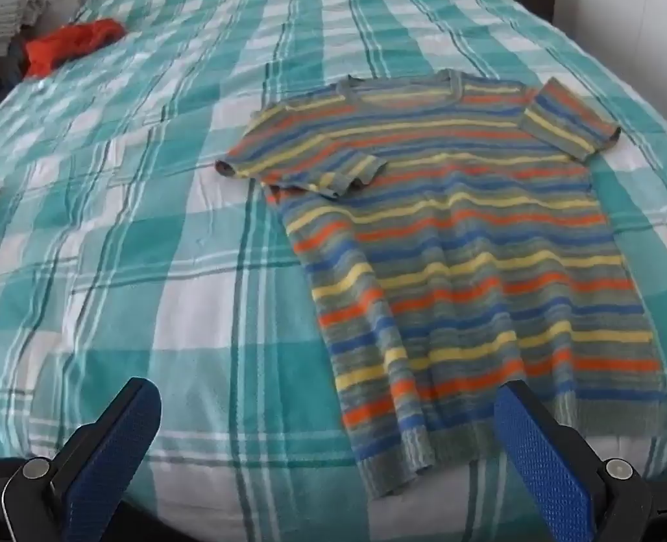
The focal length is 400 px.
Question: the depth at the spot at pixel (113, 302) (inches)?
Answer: 14.0 inches.

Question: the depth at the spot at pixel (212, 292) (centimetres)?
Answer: It's 34.0 centimetres away.

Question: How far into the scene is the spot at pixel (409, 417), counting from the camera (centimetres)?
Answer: 23.9 centimetres or so.

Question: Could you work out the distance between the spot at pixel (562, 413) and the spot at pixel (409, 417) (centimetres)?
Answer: Somewhere around 10.4 centimetres.

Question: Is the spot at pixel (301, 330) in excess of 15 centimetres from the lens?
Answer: Yes

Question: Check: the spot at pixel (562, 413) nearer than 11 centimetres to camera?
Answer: No

